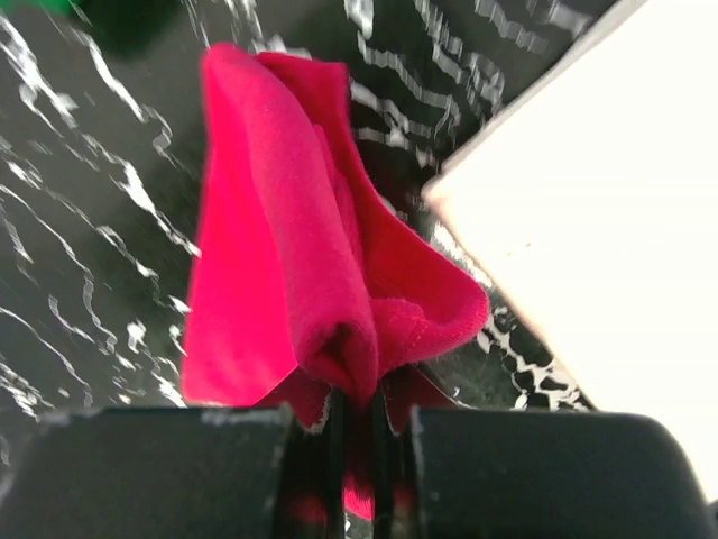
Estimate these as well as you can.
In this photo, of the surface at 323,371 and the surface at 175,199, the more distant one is the surface at 175,199.
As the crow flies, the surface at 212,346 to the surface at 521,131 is 0.21 m.
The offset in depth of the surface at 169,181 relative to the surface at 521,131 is 0.06 m.
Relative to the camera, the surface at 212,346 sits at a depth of 0.26 m.
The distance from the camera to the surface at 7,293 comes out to 0.31 m.
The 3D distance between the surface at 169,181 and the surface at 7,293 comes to 0.15 m.
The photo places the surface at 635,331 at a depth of 0.24 m.
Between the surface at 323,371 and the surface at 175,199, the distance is 0.23 m.
